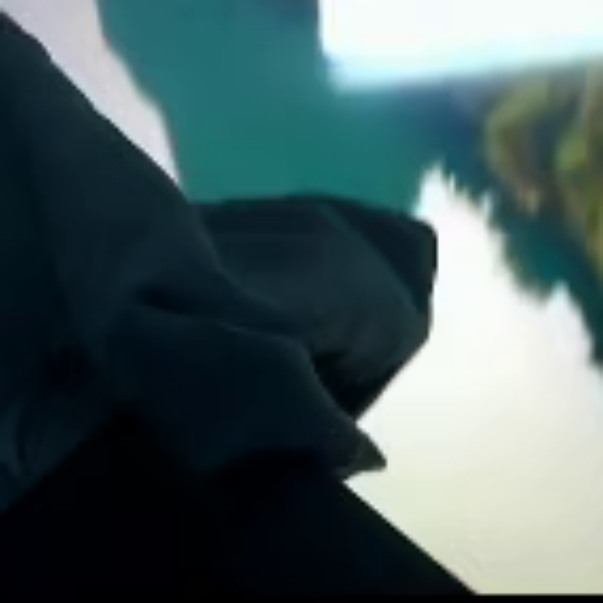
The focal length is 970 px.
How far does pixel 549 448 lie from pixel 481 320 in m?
0.058

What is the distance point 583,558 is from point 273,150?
0.706 ft

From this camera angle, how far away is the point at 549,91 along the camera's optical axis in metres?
0.426

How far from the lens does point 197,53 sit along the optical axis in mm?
459

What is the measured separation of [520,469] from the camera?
414mm

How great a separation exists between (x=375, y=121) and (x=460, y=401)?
128 millimetres

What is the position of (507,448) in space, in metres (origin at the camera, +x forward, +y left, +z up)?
(0.415, -0.084, -0.060)

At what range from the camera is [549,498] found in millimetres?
411

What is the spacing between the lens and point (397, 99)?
438 millimetres

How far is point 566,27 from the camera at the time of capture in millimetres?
425

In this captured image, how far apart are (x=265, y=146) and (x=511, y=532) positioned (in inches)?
7.76

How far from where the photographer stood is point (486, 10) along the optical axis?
0.427m

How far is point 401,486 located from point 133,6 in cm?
25.9

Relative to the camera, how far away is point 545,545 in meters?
0.408

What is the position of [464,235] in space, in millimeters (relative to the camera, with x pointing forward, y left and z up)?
(427, -69, 28)

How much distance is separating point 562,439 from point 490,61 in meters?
0.162

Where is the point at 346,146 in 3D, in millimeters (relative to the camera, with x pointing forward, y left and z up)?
(440, -20, 69)

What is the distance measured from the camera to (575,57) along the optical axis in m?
0.426
